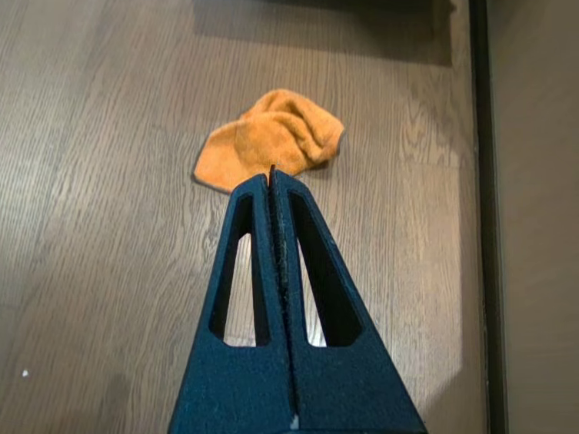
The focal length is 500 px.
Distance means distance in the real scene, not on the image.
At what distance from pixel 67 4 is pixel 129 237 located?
1.431 feet

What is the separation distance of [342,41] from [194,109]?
0.934ft

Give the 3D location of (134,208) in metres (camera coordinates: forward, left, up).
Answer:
(0.691, 0.226, 0.013)

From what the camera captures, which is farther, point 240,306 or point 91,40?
point 91,40

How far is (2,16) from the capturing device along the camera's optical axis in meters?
0.765

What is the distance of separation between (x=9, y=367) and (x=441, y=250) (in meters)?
0.615

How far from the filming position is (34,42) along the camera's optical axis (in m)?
0.758

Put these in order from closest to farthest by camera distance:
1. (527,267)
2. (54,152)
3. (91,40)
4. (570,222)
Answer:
(570,222), (527,267), (54,152), (91,40)

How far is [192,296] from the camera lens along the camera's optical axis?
0.661 meters

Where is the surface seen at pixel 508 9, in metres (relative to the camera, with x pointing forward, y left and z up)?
(0.763, -0.320, 0.308)

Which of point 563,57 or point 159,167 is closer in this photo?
point 563,57

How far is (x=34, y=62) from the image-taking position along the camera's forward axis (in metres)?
0.746

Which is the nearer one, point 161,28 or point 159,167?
point 159,167

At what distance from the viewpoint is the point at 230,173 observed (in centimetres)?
72.2

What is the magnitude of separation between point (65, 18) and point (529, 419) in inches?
34.46

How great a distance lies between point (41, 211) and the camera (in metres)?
0.670

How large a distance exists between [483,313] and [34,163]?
0.683 metres

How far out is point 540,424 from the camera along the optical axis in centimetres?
56.7

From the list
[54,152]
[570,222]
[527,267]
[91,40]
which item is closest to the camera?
[570,222]

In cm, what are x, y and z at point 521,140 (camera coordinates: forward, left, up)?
(68.6, -30.1, 10.2)

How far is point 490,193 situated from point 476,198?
38 millimetres

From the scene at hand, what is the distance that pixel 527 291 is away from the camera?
0.630m

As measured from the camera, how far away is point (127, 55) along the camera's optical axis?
774 millimetres
